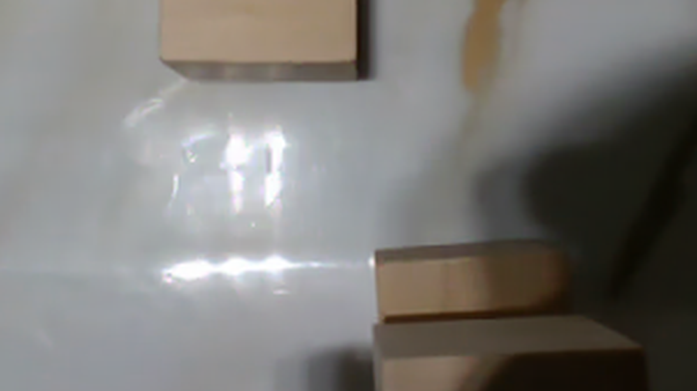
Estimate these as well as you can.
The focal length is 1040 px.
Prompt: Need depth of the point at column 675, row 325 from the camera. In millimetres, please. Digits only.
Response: 309

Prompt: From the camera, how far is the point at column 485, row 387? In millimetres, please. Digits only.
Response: 178

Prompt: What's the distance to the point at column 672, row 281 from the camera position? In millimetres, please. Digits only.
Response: 309

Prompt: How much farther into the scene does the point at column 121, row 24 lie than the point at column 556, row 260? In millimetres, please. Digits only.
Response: 48

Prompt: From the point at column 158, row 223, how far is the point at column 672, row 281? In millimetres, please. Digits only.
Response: 152

